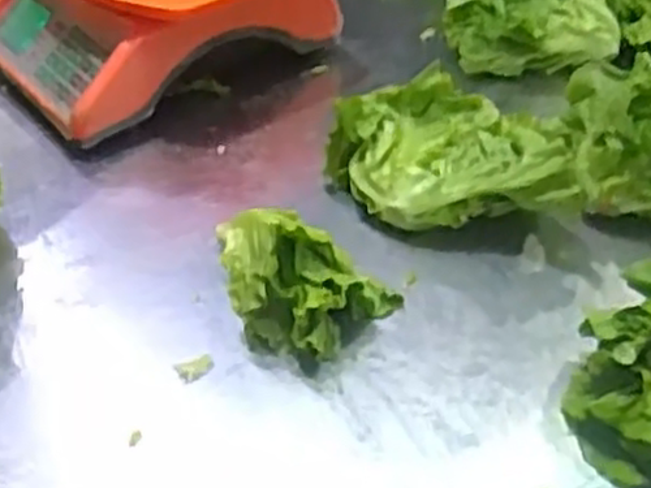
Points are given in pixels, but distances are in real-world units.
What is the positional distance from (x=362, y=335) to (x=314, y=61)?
366mm

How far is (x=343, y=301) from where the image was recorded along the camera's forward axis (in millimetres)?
627

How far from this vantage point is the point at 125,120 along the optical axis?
2.683ft

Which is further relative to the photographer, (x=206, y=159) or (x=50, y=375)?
(x=206, y=159)

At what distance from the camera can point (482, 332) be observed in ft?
2.17

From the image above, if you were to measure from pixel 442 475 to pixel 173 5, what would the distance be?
0.44 metres

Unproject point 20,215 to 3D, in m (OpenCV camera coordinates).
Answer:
(-0.251, -0.023, 0.748)

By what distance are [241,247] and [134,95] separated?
0.677 ft

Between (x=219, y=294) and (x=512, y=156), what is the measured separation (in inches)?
9.60

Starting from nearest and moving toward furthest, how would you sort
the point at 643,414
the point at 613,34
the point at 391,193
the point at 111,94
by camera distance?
the point at 643,414
the point at 391,193
the point at 111,94
the point at 613,34

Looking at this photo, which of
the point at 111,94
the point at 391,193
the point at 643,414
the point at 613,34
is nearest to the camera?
the point at 643,414

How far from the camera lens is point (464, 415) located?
61.2 cm

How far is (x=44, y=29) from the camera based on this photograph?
863 mm

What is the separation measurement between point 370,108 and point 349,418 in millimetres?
255

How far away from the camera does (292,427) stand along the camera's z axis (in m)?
0.60

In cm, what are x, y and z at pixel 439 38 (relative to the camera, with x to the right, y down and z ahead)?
(11.2, -20.7, 95.2)

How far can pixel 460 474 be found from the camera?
0.58m

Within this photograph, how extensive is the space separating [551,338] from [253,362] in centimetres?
19.8

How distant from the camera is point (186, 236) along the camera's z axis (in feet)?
2.42

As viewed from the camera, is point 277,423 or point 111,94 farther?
point 111,94

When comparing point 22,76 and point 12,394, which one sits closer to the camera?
point 12,394

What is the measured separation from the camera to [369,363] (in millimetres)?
641

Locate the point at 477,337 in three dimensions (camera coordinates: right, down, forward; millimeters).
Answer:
(98, 61, 657)
